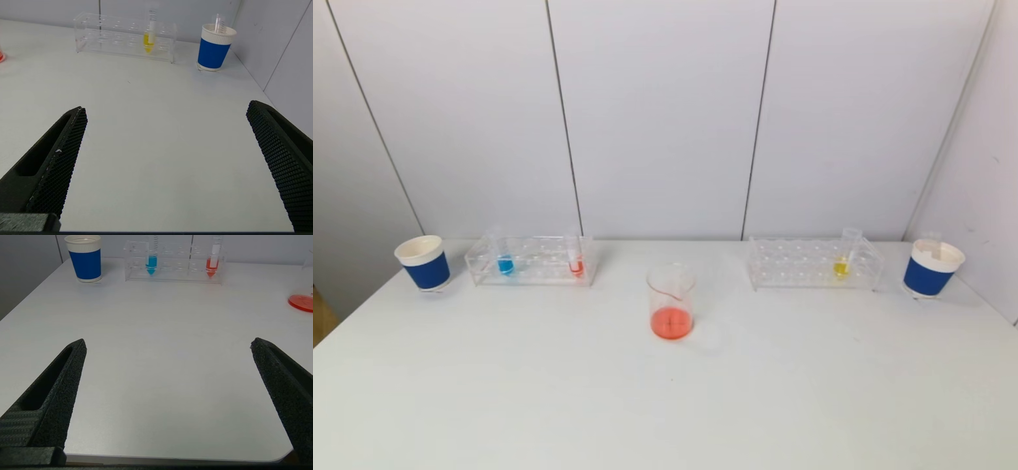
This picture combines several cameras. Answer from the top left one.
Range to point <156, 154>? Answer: Around 0.286 meters
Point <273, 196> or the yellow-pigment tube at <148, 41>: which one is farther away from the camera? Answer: The yellow-pigment tube at <148, 41>
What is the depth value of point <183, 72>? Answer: Around 0.495 meters
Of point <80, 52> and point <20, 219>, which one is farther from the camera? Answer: Point <80, 52>
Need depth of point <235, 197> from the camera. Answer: Around 0.250 meters
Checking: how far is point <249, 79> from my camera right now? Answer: Around 0.511 meters
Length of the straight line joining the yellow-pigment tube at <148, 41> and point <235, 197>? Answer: Around 0.387 meters
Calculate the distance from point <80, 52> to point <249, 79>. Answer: Around 0.407 meters
